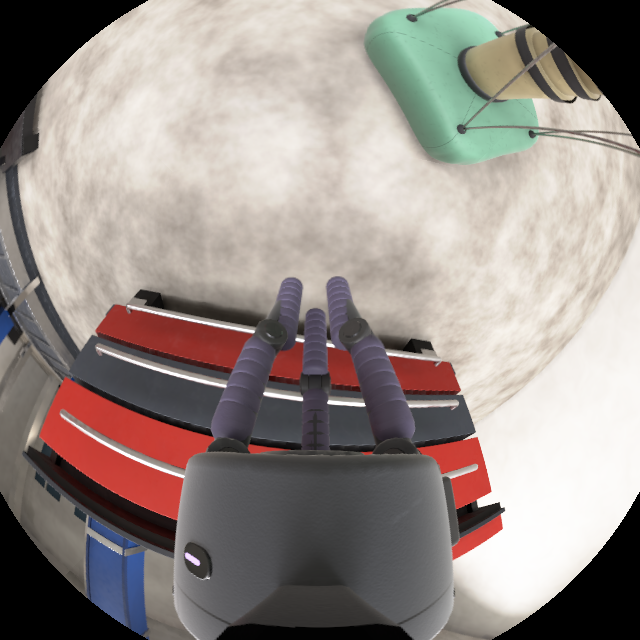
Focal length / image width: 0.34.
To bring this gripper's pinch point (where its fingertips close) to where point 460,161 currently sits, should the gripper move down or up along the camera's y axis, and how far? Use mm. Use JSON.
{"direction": "up", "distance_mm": 428}

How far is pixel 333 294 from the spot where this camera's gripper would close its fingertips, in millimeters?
18

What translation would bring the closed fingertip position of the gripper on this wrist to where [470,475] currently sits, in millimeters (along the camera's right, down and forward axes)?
(513, 535, 352)

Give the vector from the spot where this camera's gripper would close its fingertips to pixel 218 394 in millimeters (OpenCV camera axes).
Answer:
(-278, 214, 408)

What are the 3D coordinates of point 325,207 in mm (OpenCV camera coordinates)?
(18, -373, 660)

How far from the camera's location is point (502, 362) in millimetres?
1338

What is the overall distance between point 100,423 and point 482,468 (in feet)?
4.02

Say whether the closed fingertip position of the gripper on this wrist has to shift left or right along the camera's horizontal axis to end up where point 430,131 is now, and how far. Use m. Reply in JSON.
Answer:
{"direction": "right", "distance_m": 0.298}

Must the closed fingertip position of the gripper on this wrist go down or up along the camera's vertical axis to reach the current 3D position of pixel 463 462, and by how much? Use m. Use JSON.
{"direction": "down", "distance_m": 0.493}

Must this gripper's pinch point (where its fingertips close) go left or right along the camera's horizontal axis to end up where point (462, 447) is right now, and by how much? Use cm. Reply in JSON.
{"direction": "right", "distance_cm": 50.6}

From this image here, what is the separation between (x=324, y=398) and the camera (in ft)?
0.35

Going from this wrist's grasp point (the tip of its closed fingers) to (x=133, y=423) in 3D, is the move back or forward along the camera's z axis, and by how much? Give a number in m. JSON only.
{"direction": "forward", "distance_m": 0.252}

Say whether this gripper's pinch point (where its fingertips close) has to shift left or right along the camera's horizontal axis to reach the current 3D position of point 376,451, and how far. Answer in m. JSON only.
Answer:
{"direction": "right", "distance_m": 0.019}

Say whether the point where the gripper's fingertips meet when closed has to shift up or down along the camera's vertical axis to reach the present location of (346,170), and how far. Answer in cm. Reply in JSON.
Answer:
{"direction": "up", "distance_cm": 46.2}

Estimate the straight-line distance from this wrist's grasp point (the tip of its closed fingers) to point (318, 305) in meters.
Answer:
0.81

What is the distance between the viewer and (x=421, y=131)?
1.345 feet

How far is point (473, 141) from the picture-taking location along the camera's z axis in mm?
324

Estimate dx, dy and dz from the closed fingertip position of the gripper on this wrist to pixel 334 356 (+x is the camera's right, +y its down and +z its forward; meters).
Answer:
(0.054, 0.134, 0.622)

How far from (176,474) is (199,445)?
0.460 ft

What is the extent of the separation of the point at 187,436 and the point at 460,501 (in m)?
0.82
